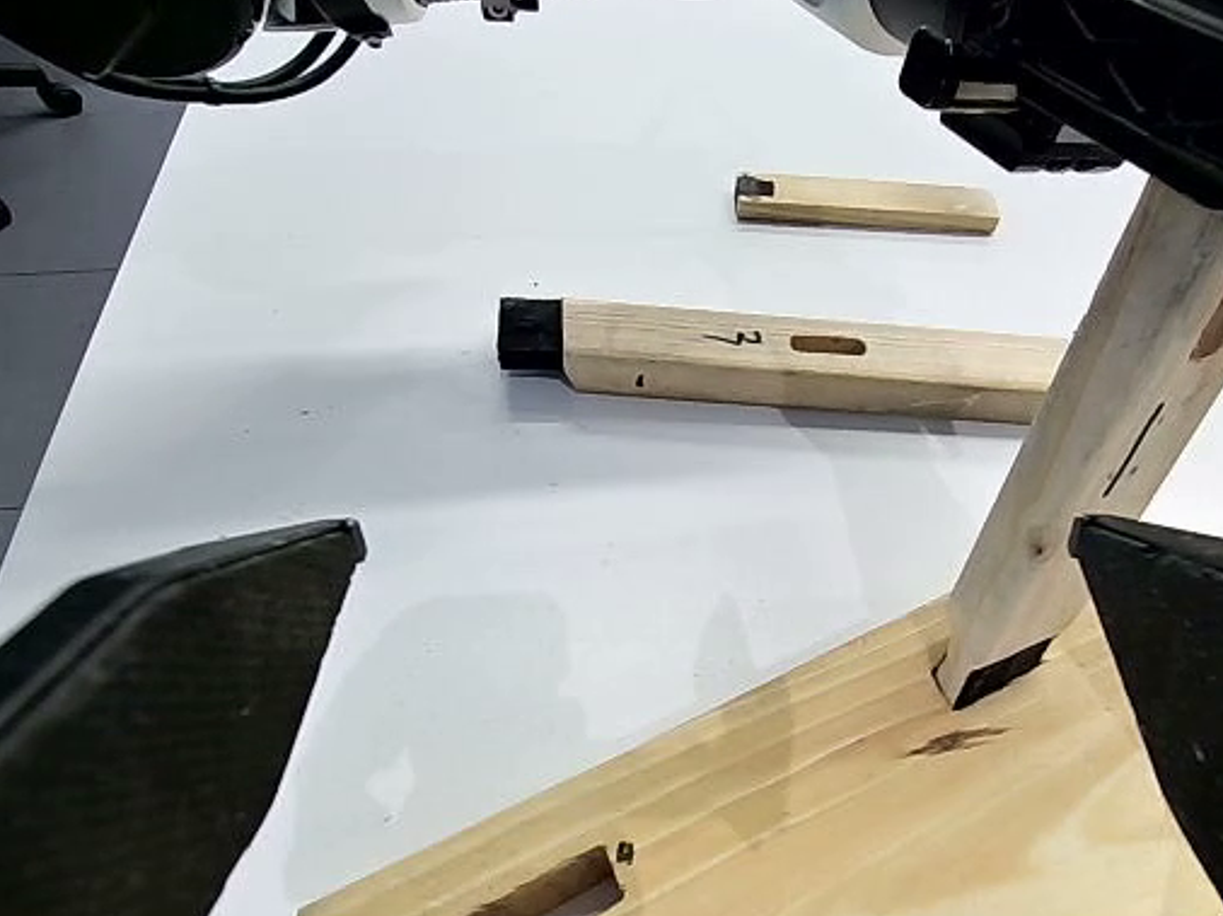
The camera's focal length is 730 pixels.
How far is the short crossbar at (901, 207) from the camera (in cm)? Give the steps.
True size ≈ 13.6 cm
Edge pixels: (735, 197), (1000, 213)
Apparent size = √((1000 − 735)² + (213 − 197)²) = 265 px
Depth = focal length × true size / apparent size = 730 × 13.6 / 265 = 37.5 cm
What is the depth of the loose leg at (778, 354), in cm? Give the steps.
True size ≈ 3.8 cm
Edge pixels: (774, 406), (781, 317)
Apparent size = √((781 − 774)² + (406 − 317)²) = 89 px
Depth = focal length × true size / apparent size = 730 × 3.8 / 89 = 31.2 cm
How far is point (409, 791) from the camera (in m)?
0.214
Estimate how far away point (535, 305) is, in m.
0.302
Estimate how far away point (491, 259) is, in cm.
34.4
